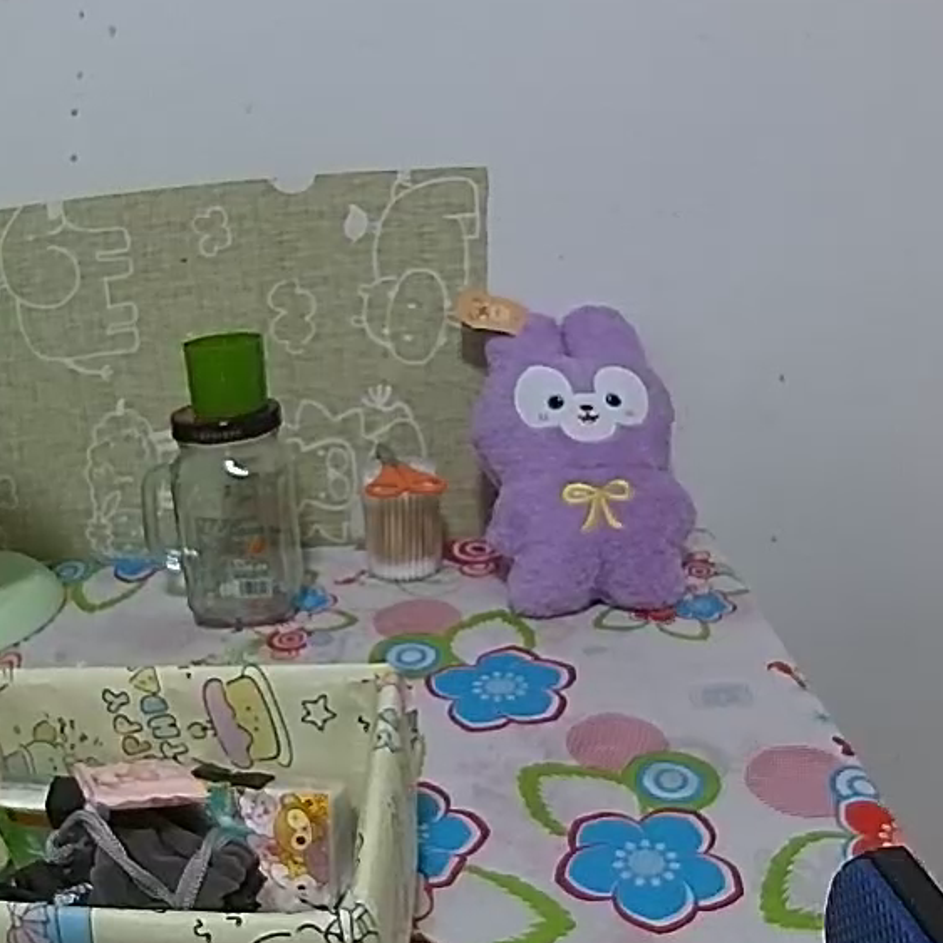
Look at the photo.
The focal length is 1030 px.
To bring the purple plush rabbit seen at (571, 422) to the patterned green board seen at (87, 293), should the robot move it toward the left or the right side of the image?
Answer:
left
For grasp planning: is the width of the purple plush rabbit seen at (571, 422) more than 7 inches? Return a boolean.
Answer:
False
